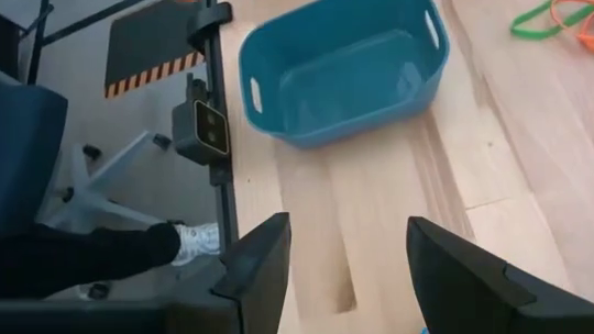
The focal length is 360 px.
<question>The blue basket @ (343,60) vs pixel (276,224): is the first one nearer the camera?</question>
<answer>No.</answer>
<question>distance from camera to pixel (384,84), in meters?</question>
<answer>0.303</answer>
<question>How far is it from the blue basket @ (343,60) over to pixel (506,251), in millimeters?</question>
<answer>206</answer>
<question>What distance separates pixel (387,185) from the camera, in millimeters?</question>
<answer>278</answer>
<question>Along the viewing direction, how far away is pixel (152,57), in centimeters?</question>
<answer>171.2</answer>
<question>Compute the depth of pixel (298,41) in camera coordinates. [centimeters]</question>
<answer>31.2</answer>
